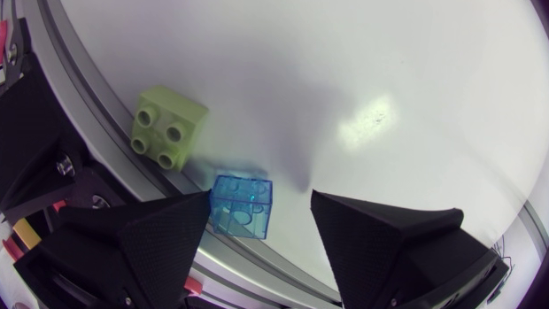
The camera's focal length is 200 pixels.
Q1. In three-dimensional space, how far apart are the surface at (181, 173) and the surface at (225, 297) in cm? Round it. Format: JSON
A1. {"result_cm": 11}

Q2. More than 20 centimetres between the camera and the surface at (243, 259)? Format: JSON
A2. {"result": false}

Q3. In this picture, how far from the camera is the surface at (199, 220) in cm? Round it. Format: JSON
A3. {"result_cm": 9}

Q4. Is the surface at (181, 173) more than 30 centimetres from where the picture was taken? Format: JSON
A4. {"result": false}

